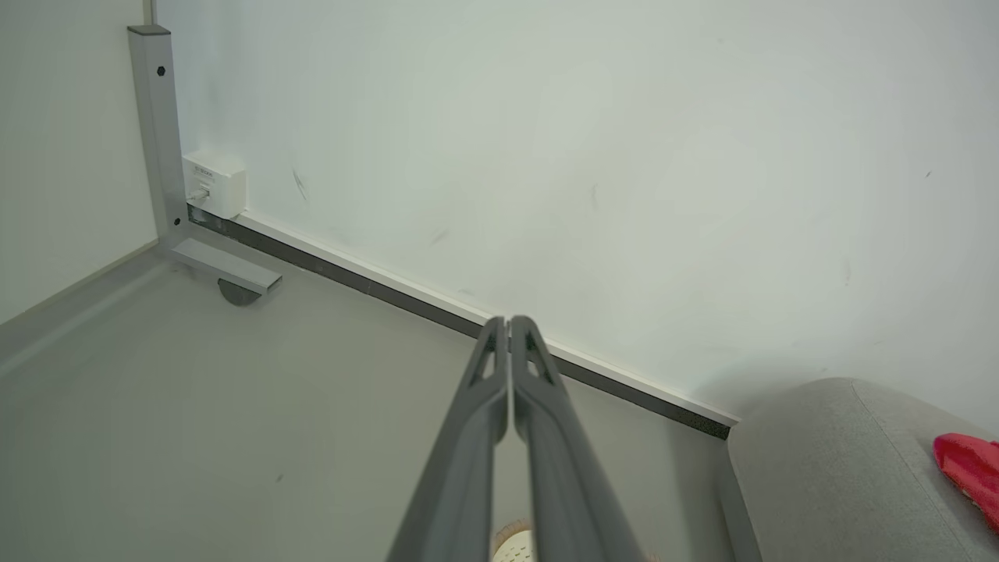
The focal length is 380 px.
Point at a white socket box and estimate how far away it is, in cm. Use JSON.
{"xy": [214, 183], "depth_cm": 63.1}
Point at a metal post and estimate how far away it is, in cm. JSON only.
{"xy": [156, 133], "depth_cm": 47.2}
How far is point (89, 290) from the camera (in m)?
0.517
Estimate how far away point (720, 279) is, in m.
0.633
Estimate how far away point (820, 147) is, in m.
0.500
